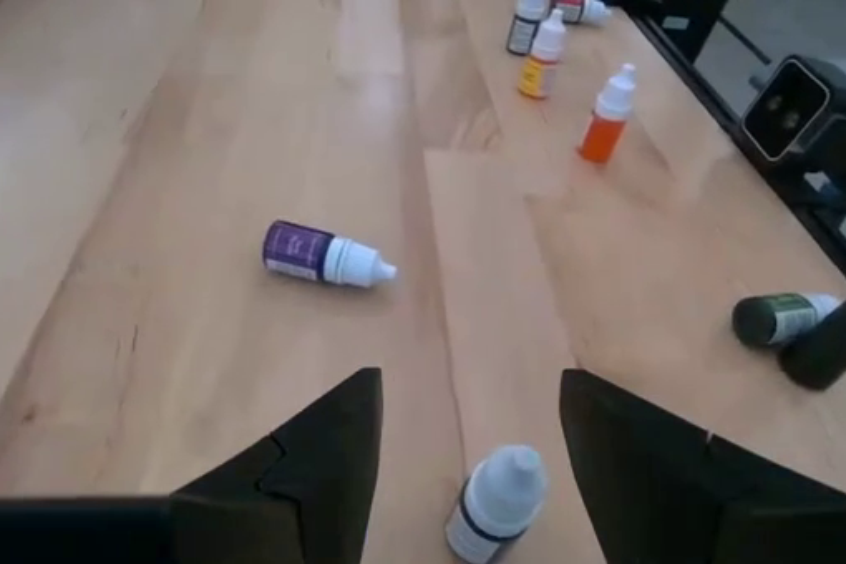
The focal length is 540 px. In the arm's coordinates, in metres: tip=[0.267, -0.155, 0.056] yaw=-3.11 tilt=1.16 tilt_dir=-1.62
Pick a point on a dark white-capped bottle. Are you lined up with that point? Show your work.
Dark white-capped bottle: pixel (496, 501)
Where the gripper would land, going straight down: (421, 532)
Gap right in the image ≈ 0.013 m
Gap up in the image ≈ -0.006 m (as if seen from straight overhead; perspective puts the point's pixel above the landing spot)
Image right, in the arm's axes = (cos(yaw), sin(yaw)) = (cos(-3.11), sin(-3.11)) = (-1.000, -0.032)
Image up, in the arm's axes = (-sin(yaw), cos(yaw)) = (0.032, -1.000)
Move = gap right × image right + gap up × image up = 0.013 × (-1.000, -0.032) + (-0.006) × (0.032, -1.000) = (-0.013, 0.006) m
Goal = tip + move = (0.267, -0.155) + (-0.013, 0.006) = (0.254, -0.149) m
Distance to move = √((-0.013)² + 0.006²) = 0.014 m
Lined up (within 0.02 m)? 0.014 < 0.02, so yes
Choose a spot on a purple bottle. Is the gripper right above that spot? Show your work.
Purple bottle: pixel (325, 257)
Where the gripper would land, going straight down: (421, 532)
Gap right in the image ≈ -0.041 m
Gap up in the image ≈ 0.091 m
Image right, in the arm's axes = (cos(yaw), sin(yaw)) = (cos(-3.11), sin(-3.11)) = (-1.000, -0.032)
Image up, in the arm's axes = (-sin(yaw), cos(yaw)) = (0.032, -1.000)
Move = gap right × image right + gap up × image up = -0.041 × (-1.000, -0.032) + 0.091 × (0.032, -1.000) = (0.044, -0.090) m
Goal = tip + move = (0.267, -0.155) + (0.044, -0.090) = (0.311, -0.245) m
Distance to move = √(0.044² + (-0.090)²) = 0.100 m
Lined up (within 0.02 m)? 0.100 ≥ 0.02, so no
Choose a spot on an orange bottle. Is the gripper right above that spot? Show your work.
Orange bottle: pixel (606, 115)
Where the gripper would land, going straight down: (421, 532)
Gap right in the image ≈ 0.087 m
Gap up in the image ≈ 0.203 m
Image right, in the arm's axes = (cos(yaw), sin(yaw)) = (cos(-3.11), sin(-3.11)) = (-1.000, -0.032)
Image up, in the arm's axes = (-sin(yaw), cos(yaw)) = (0.032, -1.000)
Move = gap right × image right + gap up × image up = 0.087 × (-1.000, -0.032) + 0.203 × (0.032, -1.000) = (-0.081, -0.206) m
Goal = tip + move = (0.267, -0.155) + (-0.081, -0.206) = (0.186, -0.361) m
Distance to move = √((-0.081)² + (-0.206)²) = 0.221 m
Lined up (within 0.02 m)? 0.221 ≥ 0.02, so no
